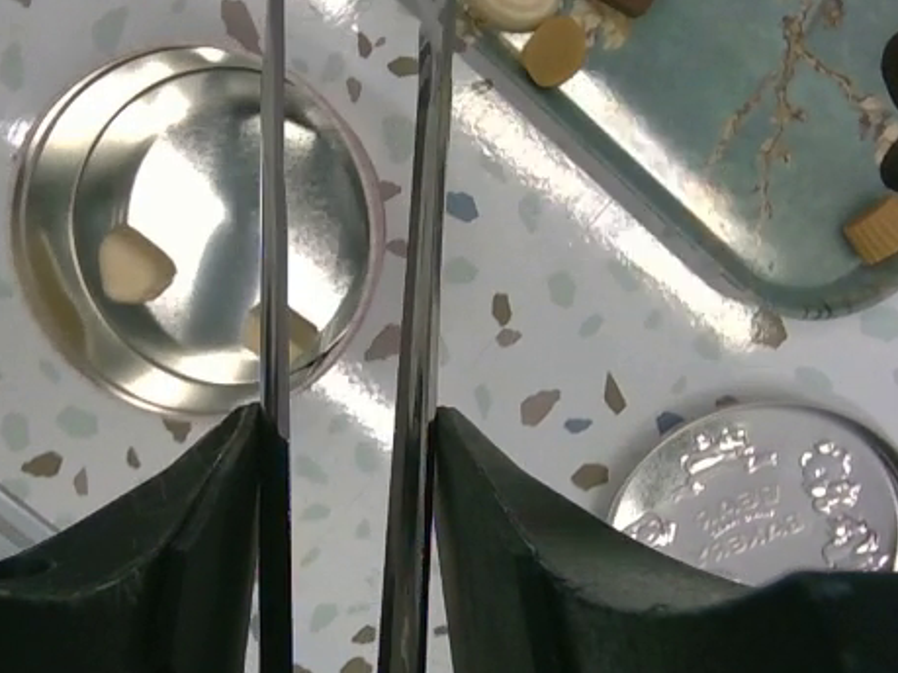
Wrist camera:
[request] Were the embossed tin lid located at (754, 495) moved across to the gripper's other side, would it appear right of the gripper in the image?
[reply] No.
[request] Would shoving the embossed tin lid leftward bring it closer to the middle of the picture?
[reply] Yes.
